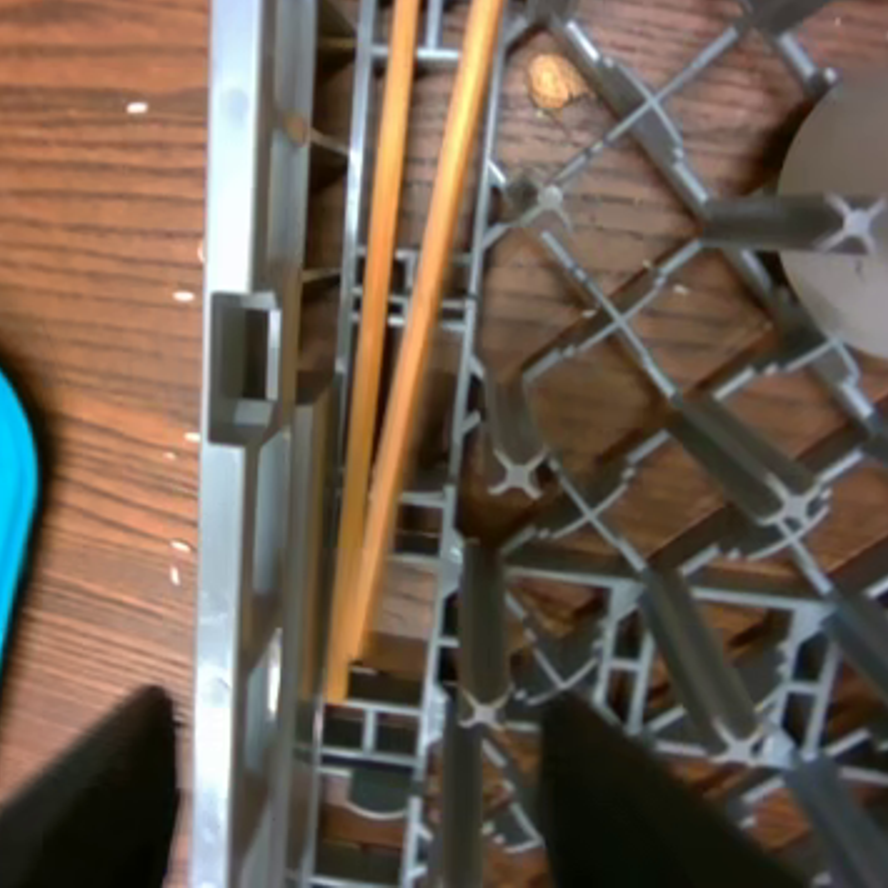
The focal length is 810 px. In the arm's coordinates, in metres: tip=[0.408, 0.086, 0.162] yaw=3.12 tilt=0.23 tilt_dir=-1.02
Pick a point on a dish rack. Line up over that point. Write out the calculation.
Dish rack: at (233, 491)
Spot straight below the gripper: (422, 429)
Gap right in the image: about -0.033 m
Gap up in the image: about 0.007 m, ignoring height (the point only appears below the landing spot because of the viewpoint)
Image right, in the arm's axes = (cos(yaw), sin(yaw)) = (cos(3.12), sin(3.12)) = (-1.000, 0.022)
Image up, in the arm's axes = (-sin(yaw), cos(yaw)) = (-0.022, -1.000)
Move = gap right * image right + gap up * image up = -0.033 * (-1.000, 0.022) + 0.007 * (-0.022, -1.000) = (0.033, -0.008) m
Target = tip + move = (0.408, 0.086) + (0.033, -0.008) = (0.441, 0.078) m
Length of the move = sqrt(0.033^2 + (-0.008)^2) = 0.034 m
Lined up before moving (within 0.02 m)? 0.034 >= 0.02, so no
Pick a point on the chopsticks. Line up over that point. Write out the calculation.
Chopsticks: at (413, 341)
Spot straight below the gripper: (422, 429)
Gap right in the image: about -0.003 m
Gap up in the image: about 0.028 m
Image right, in the arm's axes = (cos(yaw), sin(yaw)) = (cos(3.12), sin(3.12)) = (-1.000, 0.022)
Image up, in the arm's axes = (-sin(yaw), cos(yaw)) = (-0.022, -1.000)
Move = gap right * image right + gap up * image up = -0.003 * (-1.000, 0.022) + 0.028 * (-0.022, -1.000) = (0.002, -0.028) m
Target = tip + move = (0.408, 0.086) + (0.002, -0.028) = (0.410, 0.058) m
Length of the move = sqrt(0.002^2 + (-0.028)^2) = 0.028 m
Lined up before moving (within 0.02 m)? 0.028 >= 0.02, so no
